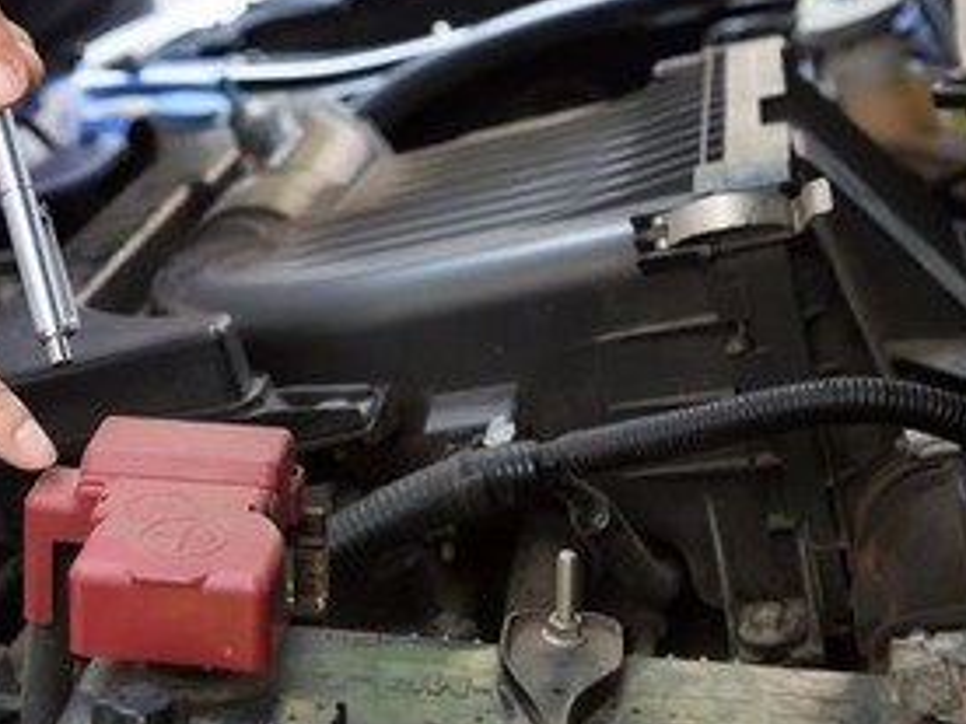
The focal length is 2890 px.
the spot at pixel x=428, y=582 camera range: 105 cm
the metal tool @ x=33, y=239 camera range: 99 cm
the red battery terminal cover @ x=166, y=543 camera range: 89 cm
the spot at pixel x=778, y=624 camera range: 102 cm
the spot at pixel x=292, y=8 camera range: 151 cm
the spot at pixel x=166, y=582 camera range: 88 cm
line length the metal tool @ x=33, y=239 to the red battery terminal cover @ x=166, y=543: 14 cm
